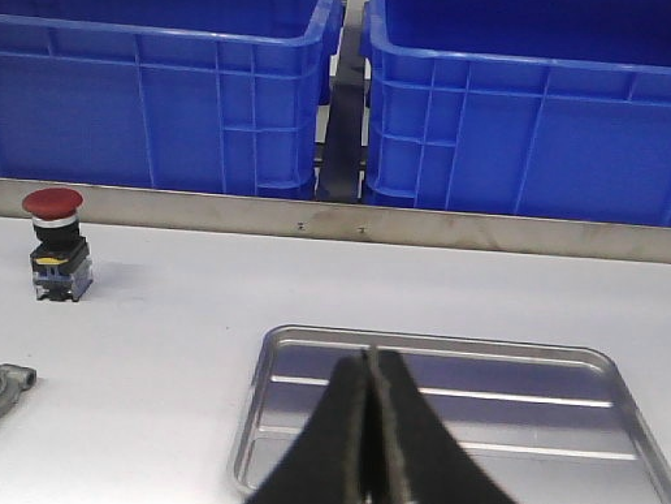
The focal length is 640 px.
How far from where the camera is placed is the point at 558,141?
21.26 inches

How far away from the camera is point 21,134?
1.873 ft

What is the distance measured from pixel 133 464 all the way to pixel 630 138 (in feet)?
1.478

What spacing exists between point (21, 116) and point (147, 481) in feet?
1.199

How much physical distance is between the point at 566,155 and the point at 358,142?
23.4cm

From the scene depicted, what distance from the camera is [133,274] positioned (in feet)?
1.707

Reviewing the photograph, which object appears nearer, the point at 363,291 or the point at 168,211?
the point at 363,291

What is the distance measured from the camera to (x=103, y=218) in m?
0.598

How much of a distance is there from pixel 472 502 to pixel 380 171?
0.514m

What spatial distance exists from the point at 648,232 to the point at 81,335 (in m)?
0.480

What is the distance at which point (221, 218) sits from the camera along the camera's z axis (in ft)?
1.945

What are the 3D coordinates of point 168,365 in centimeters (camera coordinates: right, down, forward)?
(-10.8, 7.3, 42.3)

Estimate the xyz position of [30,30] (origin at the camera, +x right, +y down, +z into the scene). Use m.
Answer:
(-0.240, -0.174, 0.511)

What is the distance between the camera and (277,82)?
524mm

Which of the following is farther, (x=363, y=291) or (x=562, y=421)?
(x=363, y=291)

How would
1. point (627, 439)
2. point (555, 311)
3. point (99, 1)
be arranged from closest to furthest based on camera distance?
point (627, 439)
point (555, 311)
point (99, 1)

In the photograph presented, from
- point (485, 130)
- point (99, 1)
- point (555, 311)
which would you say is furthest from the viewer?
point (99, 1)

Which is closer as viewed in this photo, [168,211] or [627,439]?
[627,439]

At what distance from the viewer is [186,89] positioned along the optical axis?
534mm

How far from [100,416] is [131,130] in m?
0.273

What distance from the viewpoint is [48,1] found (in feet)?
2.617

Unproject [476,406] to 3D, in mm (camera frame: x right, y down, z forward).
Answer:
(87, 95, 397)

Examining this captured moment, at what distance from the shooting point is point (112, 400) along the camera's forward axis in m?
0.391
